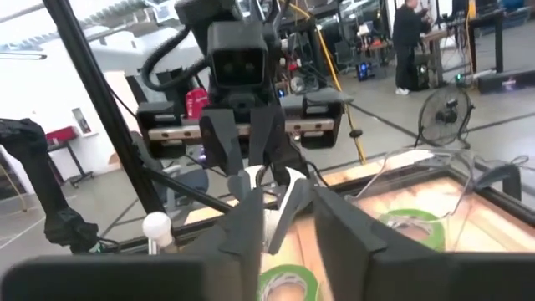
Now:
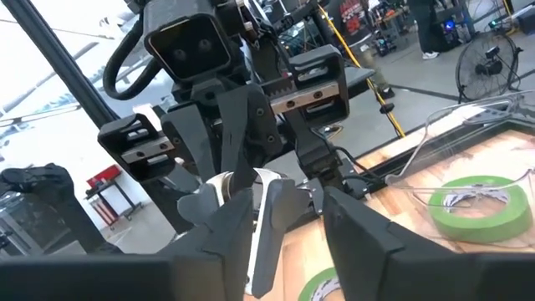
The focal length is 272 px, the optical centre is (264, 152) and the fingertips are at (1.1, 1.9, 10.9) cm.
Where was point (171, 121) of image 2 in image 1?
[209, 117]
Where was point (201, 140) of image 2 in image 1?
[232, 137]
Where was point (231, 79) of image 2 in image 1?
[258, 96]
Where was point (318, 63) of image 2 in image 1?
[324, 104]
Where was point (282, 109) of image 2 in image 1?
[290, 129]
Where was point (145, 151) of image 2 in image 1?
[170, 134]
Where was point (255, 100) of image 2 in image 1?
[278, 119]
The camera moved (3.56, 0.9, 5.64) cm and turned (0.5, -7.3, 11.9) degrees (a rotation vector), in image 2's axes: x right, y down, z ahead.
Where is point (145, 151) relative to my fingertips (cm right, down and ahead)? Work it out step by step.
Match in image 1: (170, 134)
Lens distortion: small
With the camera's turn undone = (170, 134) rotated by (-0.5, 7.3, -11.9) degrees = (206, 153)
Parallax in x = 206 - 145 = 61 px
Pixels from centre = 206 - 264 = -58 px
Depth = (focal length · move right - pixels from centre · move ahead) / parallax = (272 · 3.56 - (-58) · 5.64) / 61 = (968.32 - (-327.12)) / 61 = 1295.44 / 61 = 21.2 cm
Right of the camera = (x - centre x) · depth / focal length = (145 - 264) · 21.2 / 272 = -9.3 cm
Down from the camera = (y - centre y) · depth / focal length = (151 - 152) · 21.2 / 272 = -0.1 cm
Offset = (right, down, depth) - fingertips = (-9.3, -0.1, 21.2) - (1.1, 1.9, 10.9) = (-10.4, -2.0, 10.3) cm
If I closed now, would that point be between the fingertips? no
